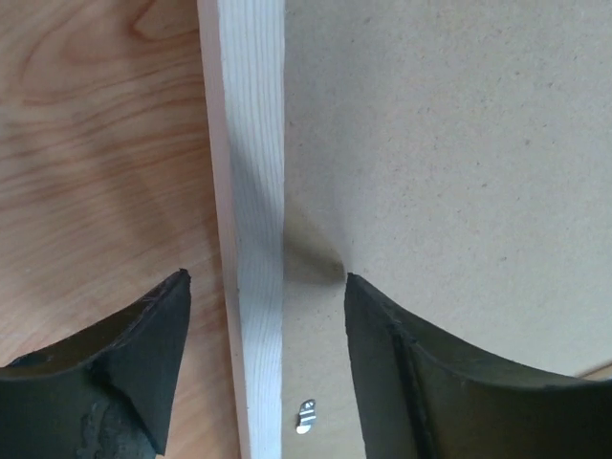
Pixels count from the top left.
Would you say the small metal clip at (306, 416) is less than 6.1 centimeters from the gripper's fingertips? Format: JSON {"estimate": false}
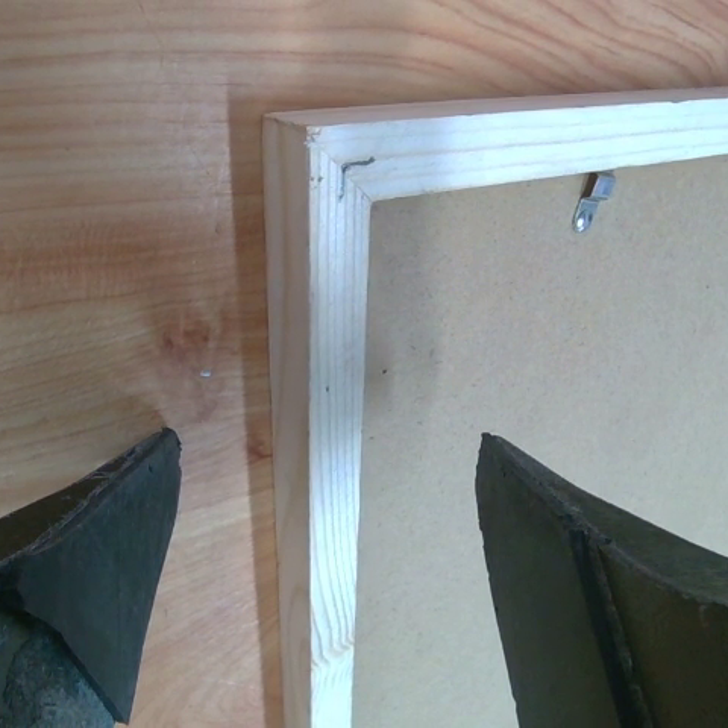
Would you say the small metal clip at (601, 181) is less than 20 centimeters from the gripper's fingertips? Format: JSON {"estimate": true}
